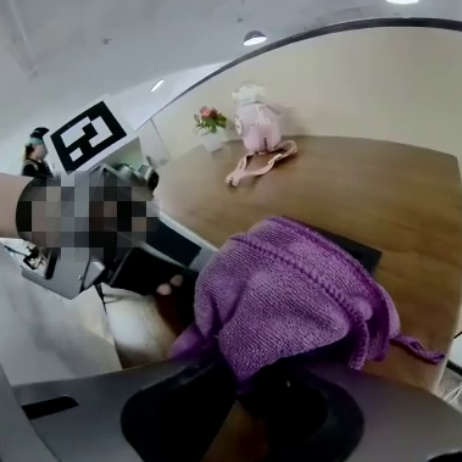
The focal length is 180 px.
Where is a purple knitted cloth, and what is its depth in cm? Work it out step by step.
Position in the image: (279, 291)
Edges: (296, 222), (307, 351)
Apparent span = √((307 - 296)² + (351 - 222)²) = 129 px
Actual span ≈ 6.5 cm
Depth = focal length · actual span / apparent span = 180 · 6.5 / 129 = 9.1 cm
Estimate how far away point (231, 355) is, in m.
0.09
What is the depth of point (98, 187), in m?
0.10
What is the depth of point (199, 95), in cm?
60.3
